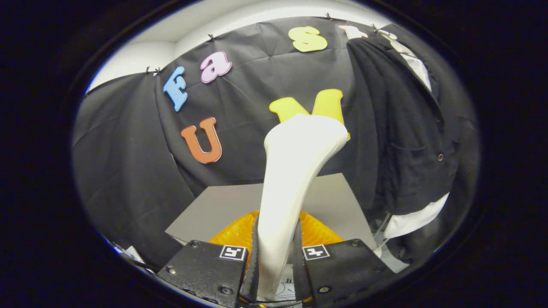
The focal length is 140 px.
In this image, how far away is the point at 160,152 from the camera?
2.272 feet

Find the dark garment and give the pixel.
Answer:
(398,128)

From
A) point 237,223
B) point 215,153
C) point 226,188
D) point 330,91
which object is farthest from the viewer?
point 215,153

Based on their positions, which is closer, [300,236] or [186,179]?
[300,236]

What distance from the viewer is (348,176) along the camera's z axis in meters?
0.716

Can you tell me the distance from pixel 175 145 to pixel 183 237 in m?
0.820

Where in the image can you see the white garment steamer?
[295,171]

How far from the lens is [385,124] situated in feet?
1.856

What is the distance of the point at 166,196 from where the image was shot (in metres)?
0.661

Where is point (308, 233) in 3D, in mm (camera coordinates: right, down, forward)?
(25, 70, 91)

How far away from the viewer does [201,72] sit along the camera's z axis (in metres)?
0.596

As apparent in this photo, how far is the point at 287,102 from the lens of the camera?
63.3 centimetres

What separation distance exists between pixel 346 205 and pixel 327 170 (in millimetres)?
461

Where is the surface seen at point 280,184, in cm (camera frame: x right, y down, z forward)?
(0.2, 2.8, 11.9)

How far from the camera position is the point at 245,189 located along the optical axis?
456 mm

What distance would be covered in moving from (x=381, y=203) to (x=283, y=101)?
98.8 cm

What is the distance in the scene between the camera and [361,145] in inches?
25.22

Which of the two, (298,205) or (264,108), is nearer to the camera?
(298,205)

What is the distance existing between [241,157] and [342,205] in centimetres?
66.2
